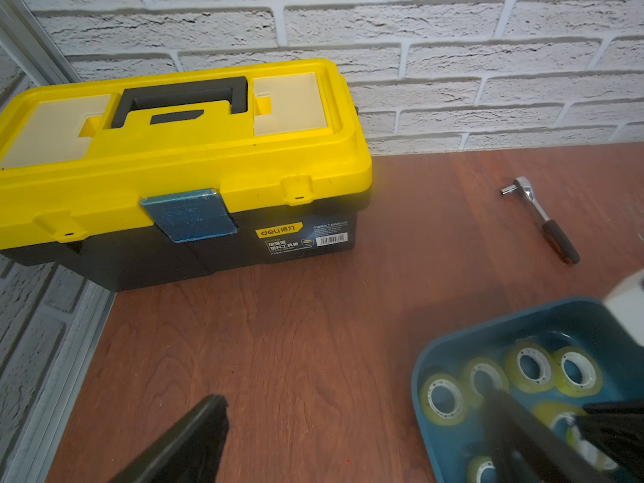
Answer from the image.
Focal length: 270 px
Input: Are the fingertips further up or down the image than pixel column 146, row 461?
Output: In the image, the fingertips appear further up.
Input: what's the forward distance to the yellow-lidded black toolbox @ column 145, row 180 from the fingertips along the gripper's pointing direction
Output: It's 6.8 in.
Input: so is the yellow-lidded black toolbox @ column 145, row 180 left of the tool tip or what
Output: Yes.
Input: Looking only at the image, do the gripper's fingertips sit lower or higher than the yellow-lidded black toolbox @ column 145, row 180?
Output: In the image, the gripper's fingertips appear lower than the yellow-lidded black toolbox @ column 145, row 180.
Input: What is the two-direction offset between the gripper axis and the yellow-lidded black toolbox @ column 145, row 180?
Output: Go 7.3 in left and 1.1 in up.
